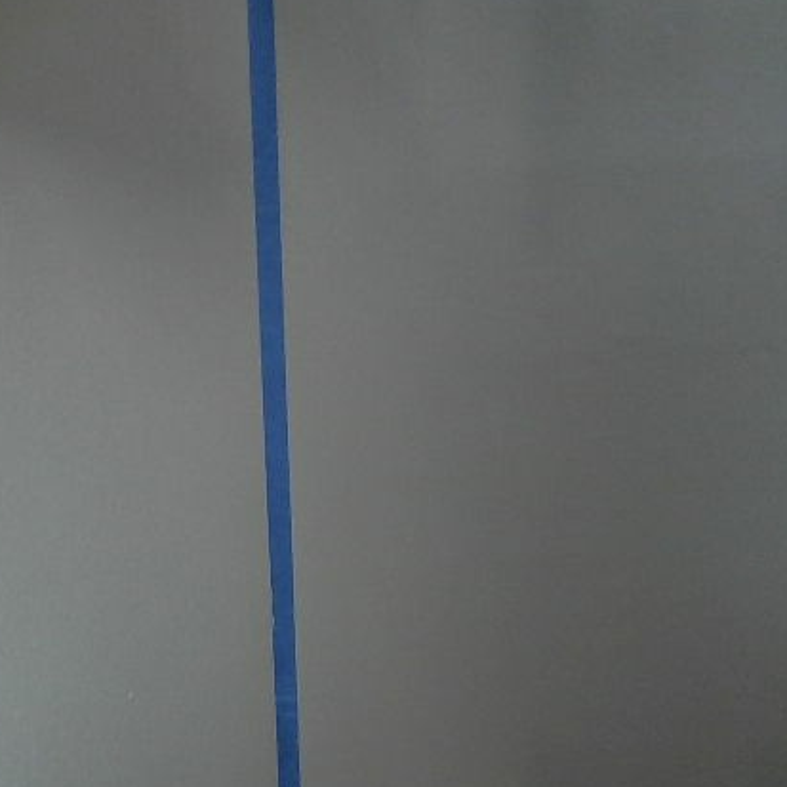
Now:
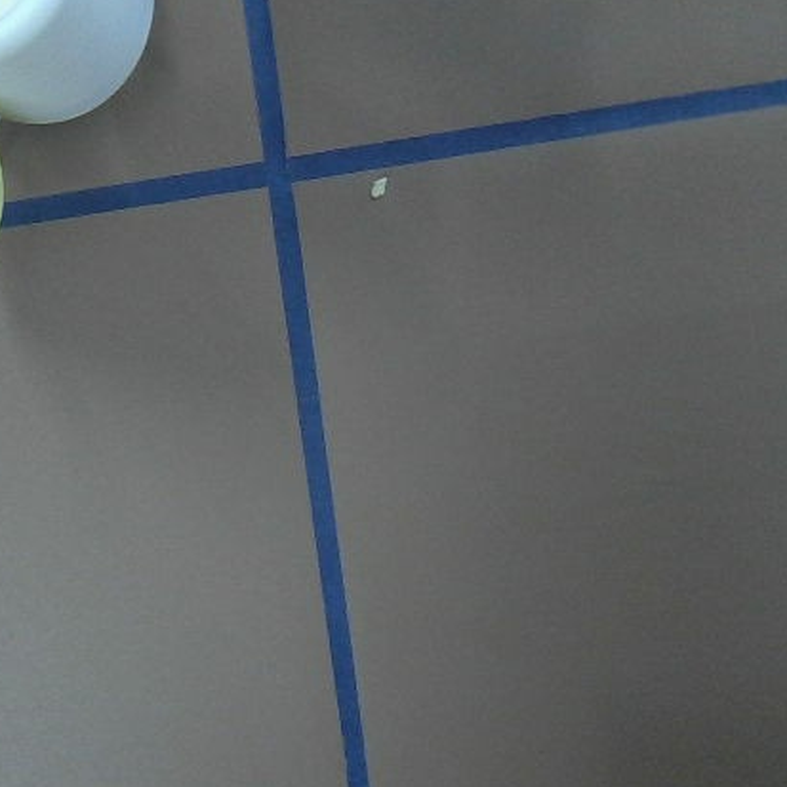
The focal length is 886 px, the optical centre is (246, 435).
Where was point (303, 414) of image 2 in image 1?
[261, 224]
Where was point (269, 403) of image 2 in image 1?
[225, 207]
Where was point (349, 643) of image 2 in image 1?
[287, 488]
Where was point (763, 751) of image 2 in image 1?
[704, 643]
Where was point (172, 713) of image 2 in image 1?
[87, 552]
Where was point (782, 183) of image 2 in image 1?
[778, 29]
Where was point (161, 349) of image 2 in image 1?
[111, 133]
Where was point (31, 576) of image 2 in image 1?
out of view
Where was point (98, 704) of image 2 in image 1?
[5, 535]
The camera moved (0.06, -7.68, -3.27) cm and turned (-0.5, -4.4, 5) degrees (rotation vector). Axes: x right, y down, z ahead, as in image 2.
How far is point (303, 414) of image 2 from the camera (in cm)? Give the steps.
Same point in image 1: (261, 224)
Lens distortion: small
With the camera's turn undone = (261, 224) rotated by (0.5, 4.4, -5) degrees = (310, 212)
Parallax in y = 212 - 414 = -202 px
Pixels from centre = 212 - 435 = -223 px
Depth = (focal length × move down - pixels from centre × move ahead) / parallax = (886 × (-7.68) - (-223) × (-3.27)) / (-202) = (-6804.48 - 729.21) / (-202) = -7533.69 / (-202) = 37.3 cm
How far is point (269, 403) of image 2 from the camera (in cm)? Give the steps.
Same point in image 1: (225, 207)
Lens distortion: small
With the camera's turn undone = (225, 207) rotated by (0.5, 4.4, -5) degrees = (273, 198)
Parallax in y = 198 - 403 = -205 px
Pixels from centre = 198 - 435 = -237 px
Depth = (focal length × move down - pixels from centre × move ahead) / parallax = (886 × (-7.68) - (-237) × (-3.27)) / (-205) = (-6804.48 - 774.99) / (-205) = -7579.47 / (-205) = 37.0 cm
